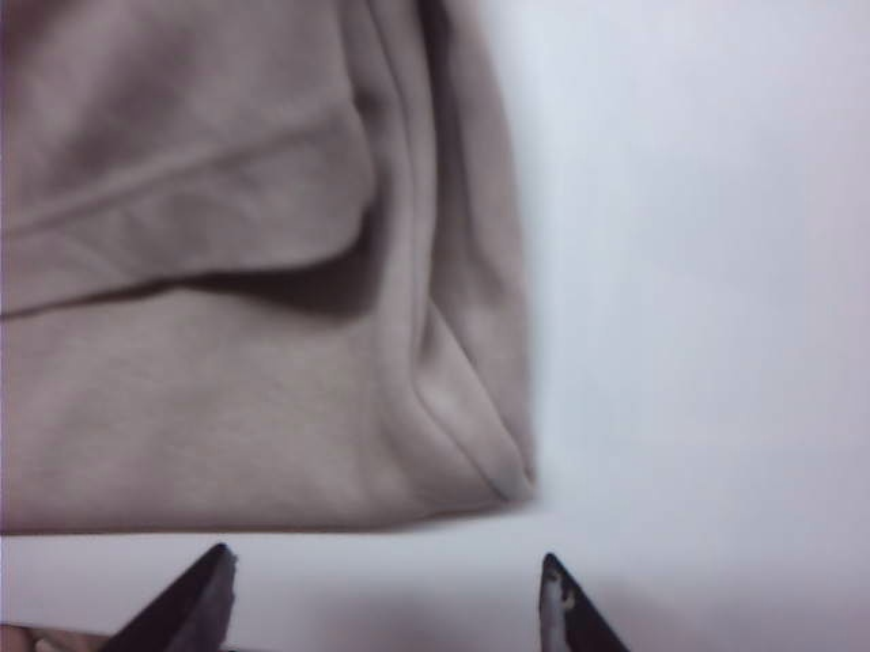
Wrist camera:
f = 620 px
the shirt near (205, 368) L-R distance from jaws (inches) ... 2 to the left
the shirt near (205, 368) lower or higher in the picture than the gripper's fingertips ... higher
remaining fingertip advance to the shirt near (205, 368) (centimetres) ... 6
